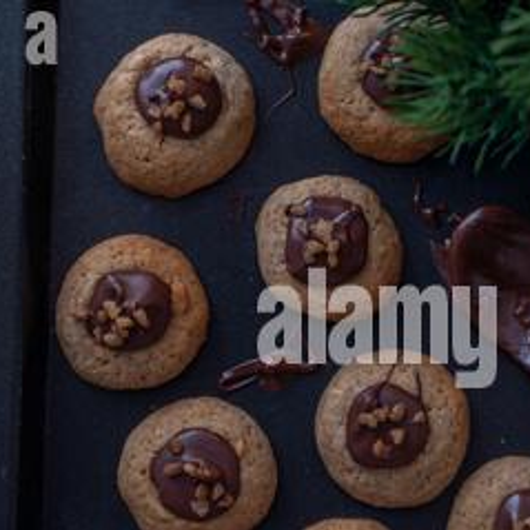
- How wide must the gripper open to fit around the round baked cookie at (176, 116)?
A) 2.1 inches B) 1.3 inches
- A)
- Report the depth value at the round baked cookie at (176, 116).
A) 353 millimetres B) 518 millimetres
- B)
